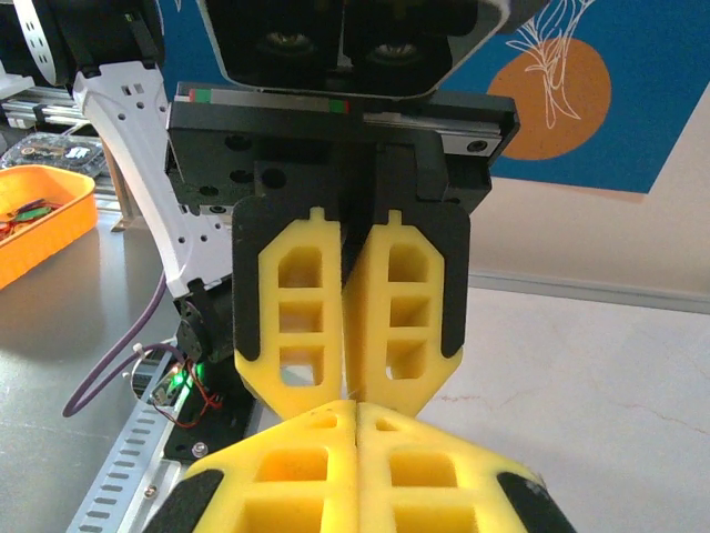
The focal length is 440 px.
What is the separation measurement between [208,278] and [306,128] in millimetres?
292

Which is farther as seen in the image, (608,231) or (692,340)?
(608,231)

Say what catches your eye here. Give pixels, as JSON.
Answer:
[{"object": "orange tray", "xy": [33, 217]}]

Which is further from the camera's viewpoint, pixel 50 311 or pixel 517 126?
pixel 50 311

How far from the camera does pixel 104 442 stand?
41.0cm

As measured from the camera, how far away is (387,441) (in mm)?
73

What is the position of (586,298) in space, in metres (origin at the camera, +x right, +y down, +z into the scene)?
(0.357, 0.048, 0.662)

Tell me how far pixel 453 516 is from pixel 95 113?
0.402m

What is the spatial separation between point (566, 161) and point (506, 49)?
0.184 meters

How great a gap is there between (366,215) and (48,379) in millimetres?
490

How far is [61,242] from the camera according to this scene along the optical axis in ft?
2.014

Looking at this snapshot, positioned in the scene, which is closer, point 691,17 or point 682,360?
point 691,17

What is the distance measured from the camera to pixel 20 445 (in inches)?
15.78

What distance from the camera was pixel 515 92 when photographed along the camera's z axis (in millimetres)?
566

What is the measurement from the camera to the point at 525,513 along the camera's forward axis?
0.054 metres

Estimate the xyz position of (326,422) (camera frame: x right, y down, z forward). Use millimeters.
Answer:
(-5, 29, 82)

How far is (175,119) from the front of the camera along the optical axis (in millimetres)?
108

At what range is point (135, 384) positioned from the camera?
1.523 ft
